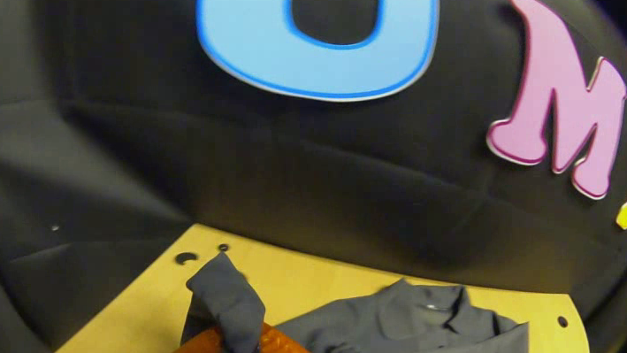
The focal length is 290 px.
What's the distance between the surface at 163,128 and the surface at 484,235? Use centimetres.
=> 56.6 cm
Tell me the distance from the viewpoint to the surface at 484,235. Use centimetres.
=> 41.7 cm
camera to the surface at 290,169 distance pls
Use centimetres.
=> 41.0 cm
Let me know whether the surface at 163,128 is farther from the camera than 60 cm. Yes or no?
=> no
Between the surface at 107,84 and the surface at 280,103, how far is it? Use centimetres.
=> 29.0 cm
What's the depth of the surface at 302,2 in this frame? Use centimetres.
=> 27.5 cm
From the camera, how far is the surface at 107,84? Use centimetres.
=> 34.8 cm
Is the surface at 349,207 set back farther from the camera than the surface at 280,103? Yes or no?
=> yes
